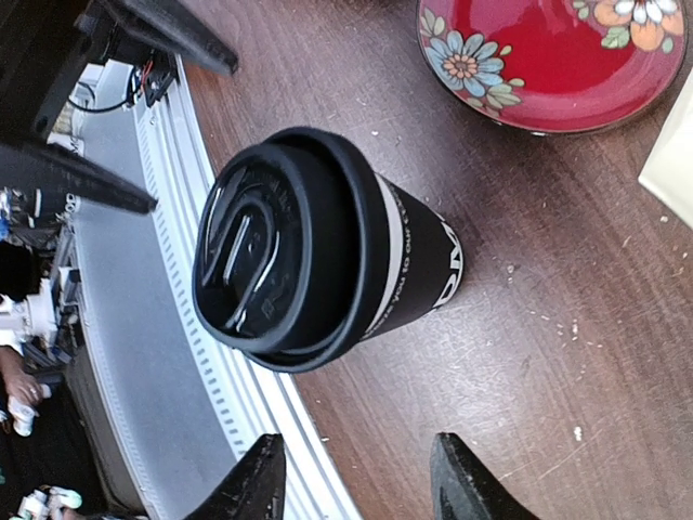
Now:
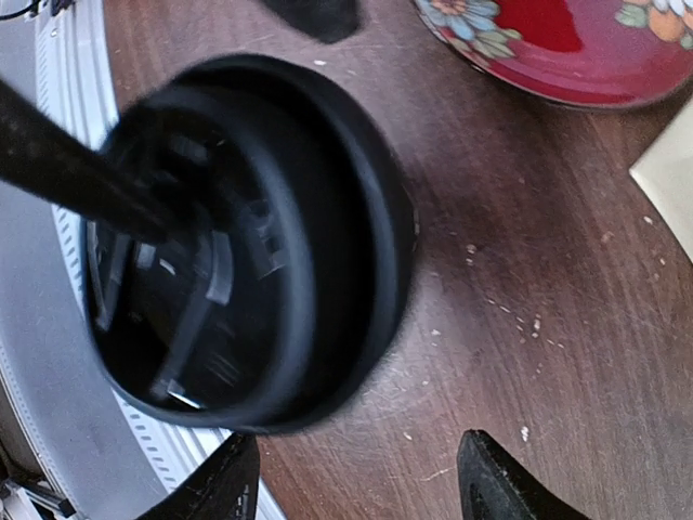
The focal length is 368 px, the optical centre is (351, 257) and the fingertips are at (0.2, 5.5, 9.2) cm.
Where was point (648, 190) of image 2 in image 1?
[657, 191]
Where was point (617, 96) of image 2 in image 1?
[614, 113]
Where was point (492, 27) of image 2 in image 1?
[499, 81]
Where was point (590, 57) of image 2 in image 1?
[585, 86]
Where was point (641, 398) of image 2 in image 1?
[688, 390]
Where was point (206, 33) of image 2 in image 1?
[283, 117]
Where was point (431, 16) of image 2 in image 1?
[448, 83]
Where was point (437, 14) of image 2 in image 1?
[454, 80]
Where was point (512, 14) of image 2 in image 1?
[515, 65]
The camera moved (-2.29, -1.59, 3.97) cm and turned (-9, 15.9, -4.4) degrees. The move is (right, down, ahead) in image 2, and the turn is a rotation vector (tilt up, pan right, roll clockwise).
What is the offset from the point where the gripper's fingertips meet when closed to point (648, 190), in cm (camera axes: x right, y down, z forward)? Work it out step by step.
Match in image 1: (657, 191)
Lens distortion: large, but it has little effect on this depth
With the camera's turn undone = (657, 191) rotated by (9, -15.9, 4.4) degrees = (526, 162)
Disparity in x = 526 - 648 = -122 px
Pixels from centre = 526 - 351 = 175 px
Depth = (focal length · move right - pixels from centre · move ahead) / disparity = (368 · (-2.29) - 175 · 3.97) / (-122) = (-842.72 - 694.75) / (-122) = -1537.47 / (-122) = 12.6 cm
Right of the camera ≈ 13.3 cm
Down from the camera ≈ -3.0 cm
From the fingertips = (right, down, depth) - fingertips = (13.3, -3.0, 12.6) - (0.2, 5.5, 9.2) = (13.1, -8.5, 3.4) cm
Would closing now pinch that exact spot? no
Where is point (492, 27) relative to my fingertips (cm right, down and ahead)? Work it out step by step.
Match in image 1: (499, 81)
Lens distortion: large, but it has little effect on this depth
With the camera's turn undone = (499, 81) rotated by (9, -15.9, 4.4) degrees = (412, 29)
Disparity in x = 412 - 492 = -80 px
Pixels from centre = 412 - 351 = 61 px
Depth = (focal length · move right - pixels from centre · move ahead) / disparity = (368 · (-2.29) - 61 · 3.97) / (-80) = (-842.72 - 242.17) / (-80) = -1084.89 / (-80) = 13.6 cm
Right of the camera ≈ 6.3 cm
Down from the camera ≈ -10.4 cm
From the fingertips = (right, down, depth) - fingertips = (6.3, -10.4, 13.6) - (0.2, 5.5, 9.2) = (6.1, -15.9, 4.4) cm
Would closing now pinch that exact spot? no
